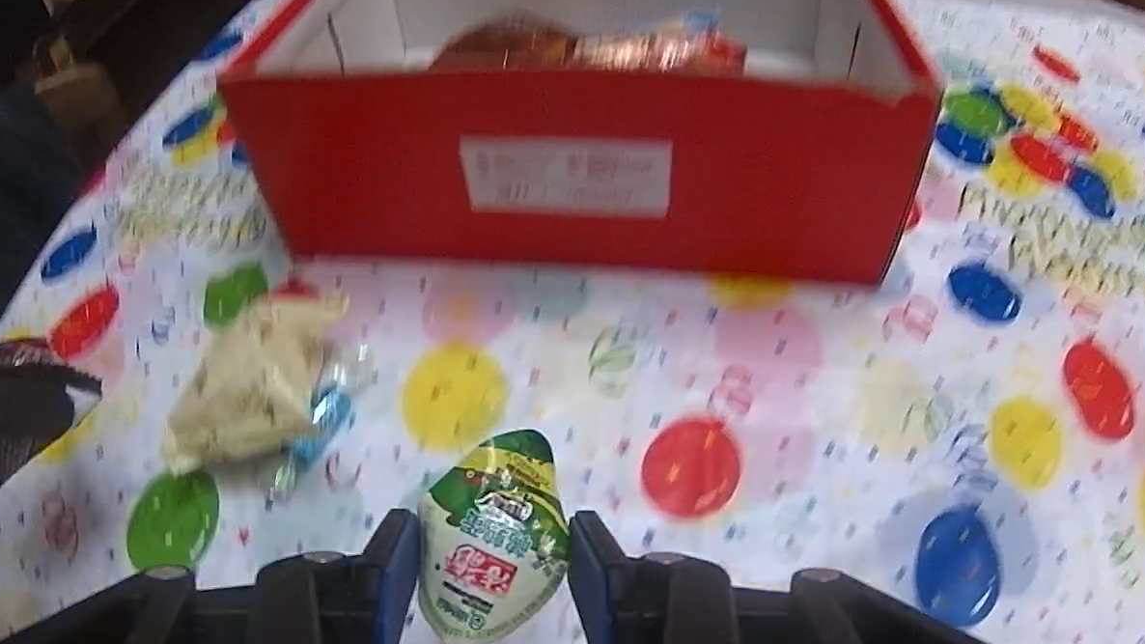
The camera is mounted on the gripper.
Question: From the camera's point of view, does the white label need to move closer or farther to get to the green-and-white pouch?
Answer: closer

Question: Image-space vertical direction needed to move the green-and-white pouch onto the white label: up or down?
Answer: up

